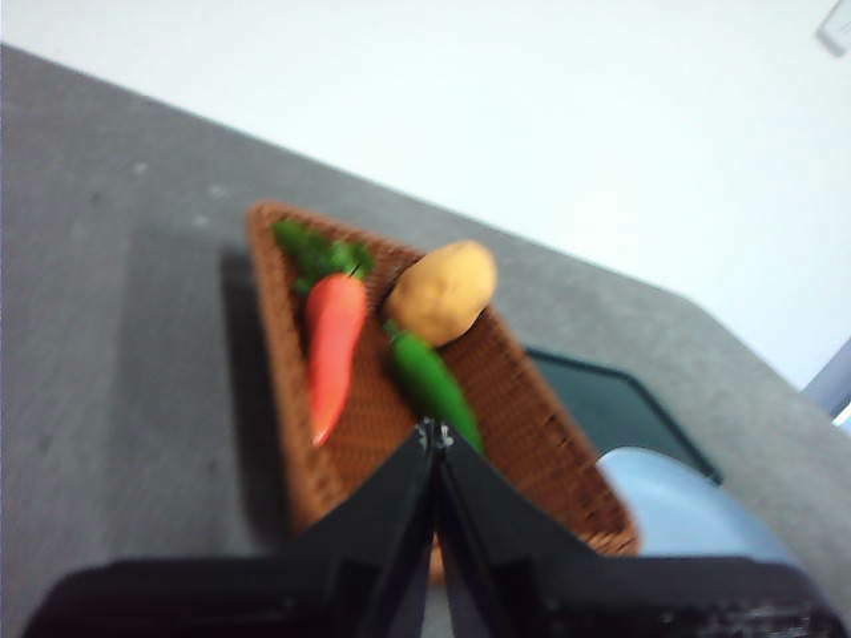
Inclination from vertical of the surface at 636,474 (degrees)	43 degrees
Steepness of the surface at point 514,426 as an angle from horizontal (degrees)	64 degrees
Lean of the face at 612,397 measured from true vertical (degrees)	90 degrees
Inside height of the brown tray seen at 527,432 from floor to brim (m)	0.053 meters
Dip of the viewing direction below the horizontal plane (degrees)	25 degrees
